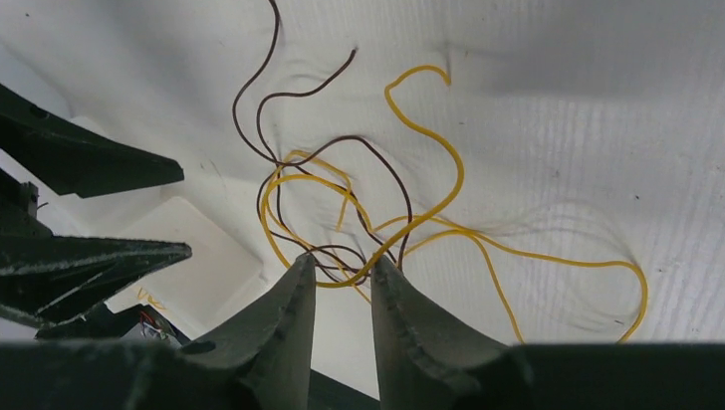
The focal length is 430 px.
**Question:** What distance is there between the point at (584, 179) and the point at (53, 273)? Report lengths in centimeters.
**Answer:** 25.0cm.

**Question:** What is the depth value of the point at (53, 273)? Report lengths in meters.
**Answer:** 0.204m.

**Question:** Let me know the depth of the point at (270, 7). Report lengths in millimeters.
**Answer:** 207mm.

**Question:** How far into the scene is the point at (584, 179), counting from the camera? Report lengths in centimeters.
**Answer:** 17.7cm.

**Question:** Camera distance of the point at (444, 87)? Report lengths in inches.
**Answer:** 7.3in.

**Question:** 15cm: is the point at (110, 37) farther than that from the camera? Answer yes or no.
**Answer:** Yes.

